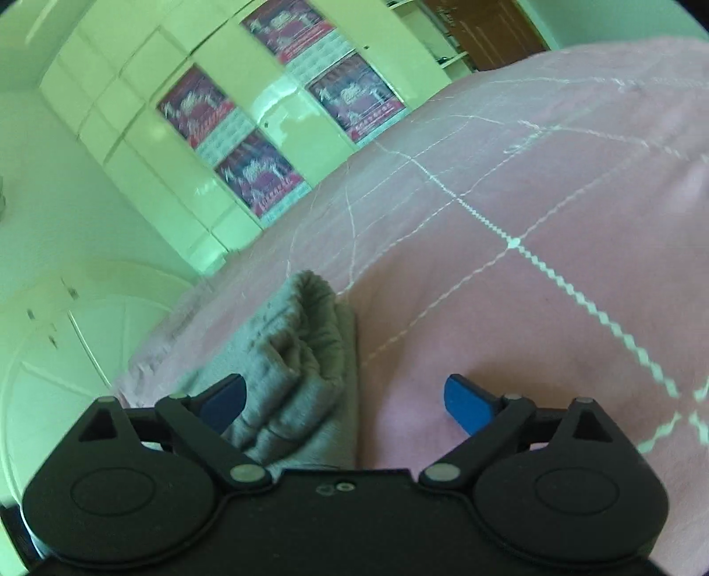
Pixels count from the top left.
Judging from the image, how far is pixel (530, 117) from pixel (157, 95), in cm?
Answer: 209.5 cm
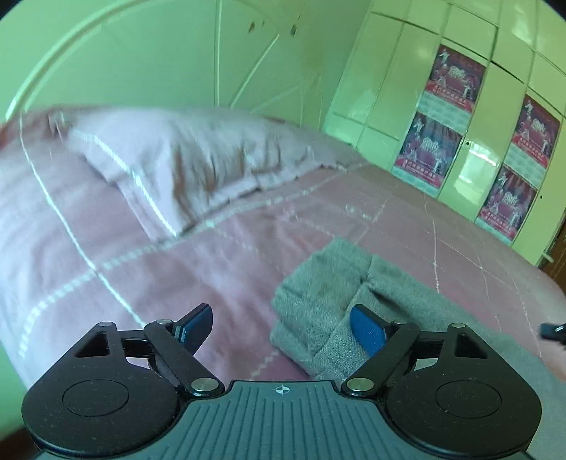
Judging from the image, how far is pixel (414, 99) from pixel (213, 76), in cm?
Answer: 145.0 cm
